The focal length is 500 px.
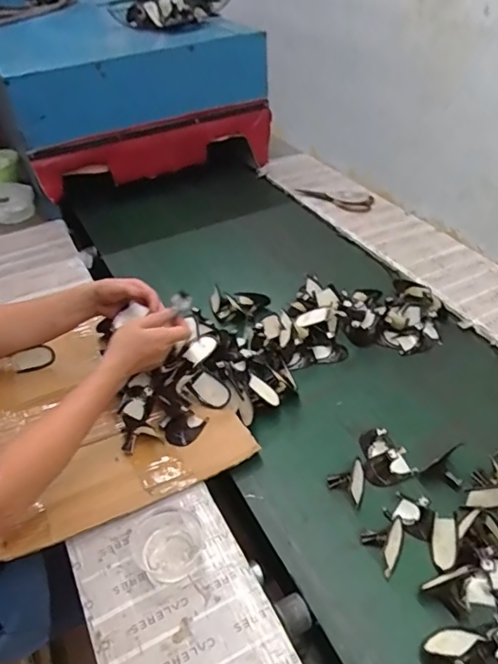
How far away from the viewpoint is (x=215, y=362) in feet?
2.81

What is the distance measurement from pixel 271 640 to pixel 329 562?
0.12 metres

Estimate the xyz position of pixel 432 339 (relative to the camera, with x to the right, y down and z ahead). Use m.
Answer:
(0.339, 0.015, 0.932)

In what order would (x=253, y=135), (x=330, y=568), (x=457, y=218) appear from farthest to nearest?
1. (x=457, y=218)
2. (x=253, y=135)
3. (x=330, y=568)

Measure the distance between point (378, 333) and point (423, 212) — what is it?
4.763ft

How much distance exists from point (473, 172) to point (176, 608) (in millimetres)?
1911

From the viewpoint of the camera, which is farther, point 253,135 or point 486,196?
point 486,196

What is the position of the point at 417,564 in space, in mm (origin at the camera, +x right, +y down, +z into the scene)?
(212, 294, 619)

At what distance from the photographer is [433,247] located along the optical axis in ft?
3.76

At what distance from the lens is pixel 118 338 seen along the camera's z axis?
2.347 ft

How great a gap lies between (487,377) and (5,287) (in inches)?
39.93

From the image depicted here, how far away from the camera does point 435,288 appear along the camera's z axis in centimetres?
100.9

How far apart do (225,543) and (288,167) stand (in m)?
1.15

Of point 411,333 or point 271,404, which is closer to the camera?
point 271,404

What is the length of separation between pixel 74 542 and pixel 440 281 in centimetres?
84.2

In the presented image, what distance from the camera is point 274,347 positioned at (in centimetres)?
90.2

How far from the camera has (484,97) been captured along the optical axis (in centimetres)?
180.9

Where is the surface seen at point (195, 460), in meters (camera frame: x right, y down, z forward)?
(-0.079, 0.189, 0.729)

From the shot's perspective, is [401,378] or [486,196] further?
[486,196]

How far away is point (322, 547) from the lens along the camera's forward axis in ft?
2.10

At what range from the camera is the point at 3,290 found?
3.748ft

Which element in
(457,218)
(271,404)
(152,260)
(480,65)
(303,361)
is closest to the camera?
(271,404)

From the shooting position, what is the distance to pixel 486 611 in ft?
1.88
